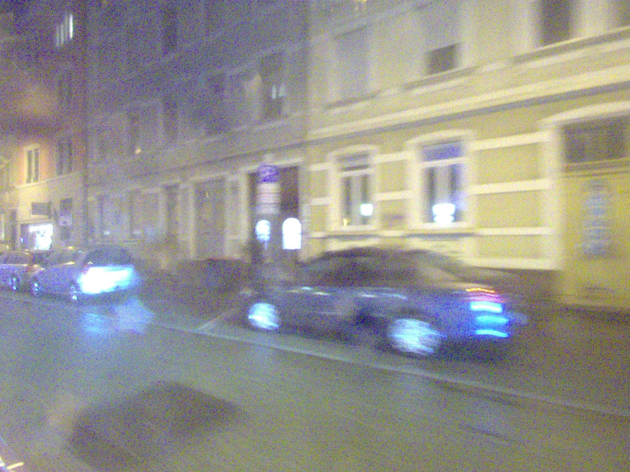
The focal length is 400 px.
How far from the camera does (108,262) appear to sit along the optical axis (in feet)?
35.6

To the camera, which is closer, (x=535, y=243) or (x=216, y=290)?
(x=535, y=243)

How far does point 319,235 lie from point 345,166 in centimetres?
202

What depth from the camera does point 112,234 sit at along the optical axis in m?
17.7

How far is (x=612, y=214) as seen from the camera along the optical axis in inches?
314

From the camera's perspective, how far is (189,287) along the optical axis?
47.5 feet

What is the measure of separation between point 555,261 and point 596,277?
30.8 inches

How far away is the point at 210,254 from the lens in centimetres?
1431

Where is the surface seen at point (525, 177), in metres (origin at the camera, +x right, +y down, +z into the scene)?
(4.43, -1.19, 8.56)

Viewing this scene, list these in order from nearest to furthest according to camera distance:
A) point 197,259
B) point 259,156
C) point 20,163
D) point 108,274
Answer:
1. point 108,274
2. point 259,156
3. point 197,259
4. point 20,163

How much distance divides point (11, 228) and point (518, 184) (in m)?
29.2

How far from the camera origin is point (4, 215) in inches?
1005

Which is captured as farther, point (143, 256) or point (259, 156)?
point (143, 256)

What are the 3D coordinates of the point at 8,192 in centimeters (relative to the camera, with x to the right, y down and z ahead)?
(-2008, -276, 2502)

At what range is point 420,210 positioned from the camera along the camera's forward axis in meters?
10.00

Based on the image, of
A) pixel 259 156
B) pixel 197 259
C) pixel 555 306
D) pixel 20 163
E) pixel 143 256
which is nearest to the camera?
pixel 555 306

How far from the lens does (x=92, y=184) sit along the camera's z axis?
18498mm

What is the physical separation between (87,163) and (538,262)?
773 inches

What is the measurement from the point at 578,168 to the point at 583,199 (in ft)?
1.99

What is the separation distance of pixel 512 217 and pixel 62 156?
2238 cm

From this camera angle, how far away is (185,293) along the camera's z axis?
42.0 ft

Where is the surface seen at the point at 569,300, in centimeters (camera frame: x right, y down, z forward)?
(515, 128, 828)

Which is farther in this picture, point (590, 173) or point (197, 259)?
point (197, 259)
